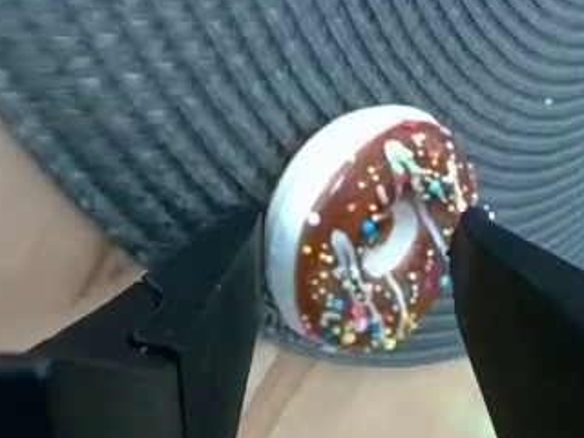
- How far does the cream donut at pixel column 378, row 187 sit to either side of the jaws?
- Approximately 0.2 cm to the right.
